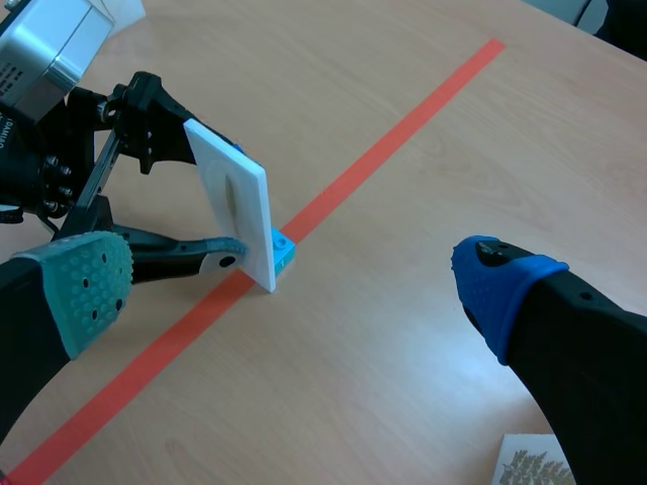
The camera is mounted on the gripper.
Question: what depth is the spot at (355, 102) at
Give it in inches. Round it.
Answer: 16in

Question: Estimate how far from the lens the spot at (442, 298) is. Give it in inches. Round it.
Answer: 13in

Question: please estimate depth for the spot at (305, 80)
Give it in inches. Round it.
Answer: 16in

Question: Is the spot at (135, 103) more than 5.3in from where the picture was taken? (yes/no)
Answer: yes

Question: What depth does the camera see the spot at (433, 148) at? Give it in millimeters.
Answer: 386mm

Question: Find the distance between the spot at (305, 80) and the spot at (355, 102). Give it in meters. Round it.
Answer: 0.06m

